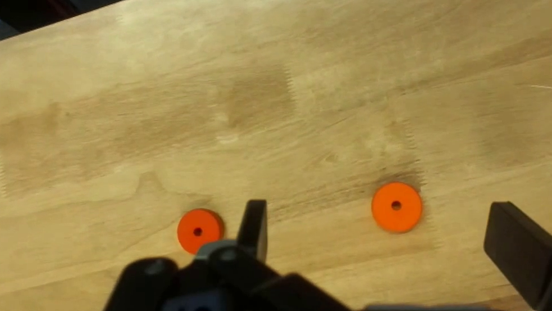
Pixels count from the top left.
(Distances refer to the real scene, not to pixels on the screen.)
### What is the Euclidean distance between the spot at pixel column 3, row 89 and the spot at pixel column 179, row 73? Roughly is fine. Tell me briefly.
Around 17 centimeters.

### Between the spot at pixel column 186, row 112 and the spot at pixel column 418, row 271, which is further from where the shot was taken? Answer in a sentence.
The spot at pixel column 186, row 112 is the more distant one.

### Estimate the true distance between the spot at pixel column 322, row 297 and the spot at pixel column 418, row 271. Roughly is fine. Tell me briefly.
Roughly 24 centimeters in a straight line.

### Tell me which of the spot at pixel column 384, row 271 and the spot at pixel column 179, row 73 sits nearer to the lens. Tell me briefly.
Closer: the spot at pixel column 384, row 271

